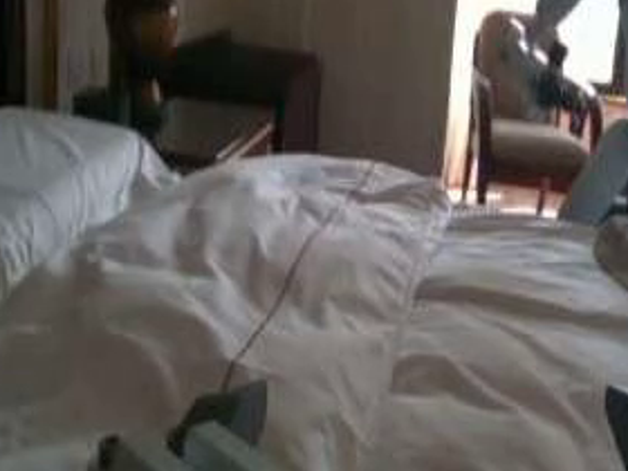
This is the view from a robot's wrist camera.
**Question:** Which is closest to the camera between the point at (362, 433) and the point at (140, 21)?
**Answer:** the point at (362, 433)

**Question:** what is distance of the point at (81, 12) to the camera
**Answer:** approximately 2.29m

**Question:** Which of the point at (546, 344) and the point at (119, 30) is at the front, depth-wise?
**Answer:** the point at (546, 344)

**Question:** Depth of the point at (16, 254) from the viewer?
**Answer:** approximately 1.18m

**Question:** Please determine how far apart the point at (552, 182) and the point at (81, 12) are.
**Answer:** approximately 2.10m

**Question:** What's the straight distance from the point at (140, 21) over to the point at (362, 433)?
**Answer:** approximately 1.56m

